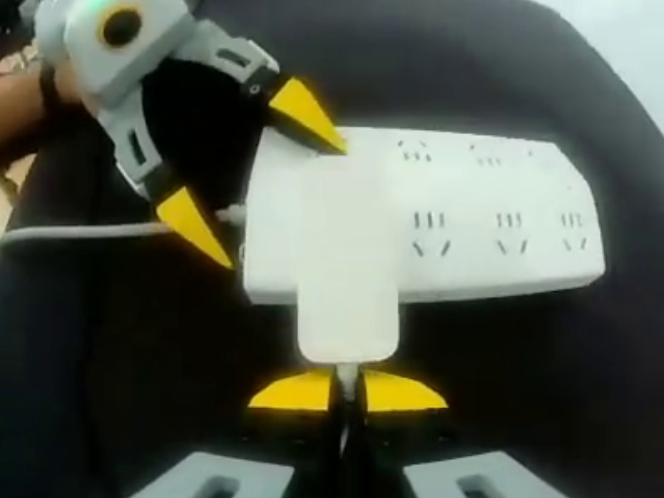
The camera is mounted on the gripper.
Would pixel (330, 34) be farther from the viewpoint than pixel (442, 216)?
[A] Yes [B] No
[A]
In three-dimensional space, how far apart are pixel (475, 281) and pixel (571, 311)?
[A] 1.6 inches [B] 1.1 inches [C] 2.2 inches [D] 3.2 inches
[D]
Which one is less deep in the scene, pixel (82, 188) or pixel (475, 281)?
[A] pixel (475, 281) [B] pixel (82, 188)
[A]
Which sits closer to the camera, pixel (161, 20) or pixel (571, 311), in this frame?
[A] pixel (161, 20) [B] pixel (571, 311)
[A]
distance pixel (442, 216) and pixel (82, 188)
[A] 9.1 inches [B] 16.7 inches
[A]
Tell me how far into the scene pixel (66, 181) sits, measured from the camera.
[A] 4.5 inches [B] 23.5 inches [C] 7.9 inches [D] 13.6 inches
[C]
